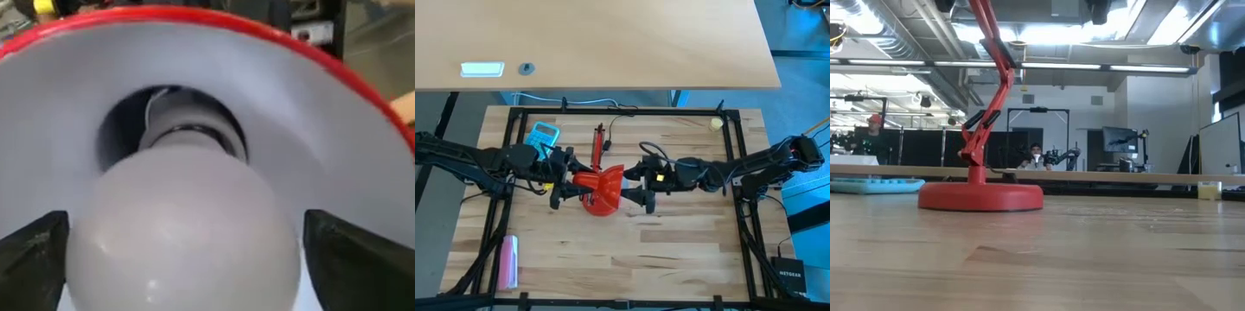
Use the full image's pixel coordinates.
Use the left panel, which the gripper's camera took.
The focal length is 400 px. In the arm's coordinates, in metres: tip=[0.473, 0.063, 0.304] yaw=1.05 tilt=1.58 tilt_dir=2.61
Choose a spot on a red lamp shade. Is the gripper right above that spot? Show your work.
Red lamp shade: at (4, 126)
Spot straight below the gripper: (190, 232)
Gap right in the picture ≈ -0.029 m
Gap up in the picture ≈ 0.005 m
Picture right, in the arm's axes = (cos(yaw), sin(yaw)) = (cos(1.05), sin(1.05)) = (0.498, 0.867)
Picture up, in the arm's axes = (-sin(yaw), cos(yaw)) = (-0.867, 0.498)
Move = gap right × picture right + gap up × picture up = -0.029 × (0.498, 0.867) + 0.005 × (-0.867, 0.498) = (-0.019, -0.023) m
Goal = tip + move = (0.473, 0.063) + (-0.019, -0.023) = (0.454, 0.040) m
Length of the move = √((-0.019)² + (-0.023)²) = 0.030 m
Lined up (within 0.02 m)? 0.030 ≥ 0.02, so no
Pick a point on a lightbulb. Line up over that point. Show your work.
Lightbulb: at (182, 265)
Spot straight below the gripper: (190, 232)
Gap right in the picture ≈ -0.001 m
Gap up in the picture ≈ -0.022 m
Picture right, in the arm's axes = (cos(yaw), sin(yaw)) = (cos(1.05), sin(1.05)) = (0.498, 0.867)
Picture up, in the arm's axes = (-sin(yaw), cos(yaw)) = (-0.867, 0.498)
Move = gap right × picture right + gap up × picture up = -0.001 × (0.498, 0.867) + (-0.022) × (-0.867, 0.498) = (0.019, -0.012) m
Goal = tip + move = (0.473, 0.063) + (0.019, -0.012) = (0.492, 0.051) m
Length of the move = √(0.019² + (-0.012)²) = 0.022 m
Lined up before moving (within 0.02 m)? 0.022 ≥ 0.02, so no
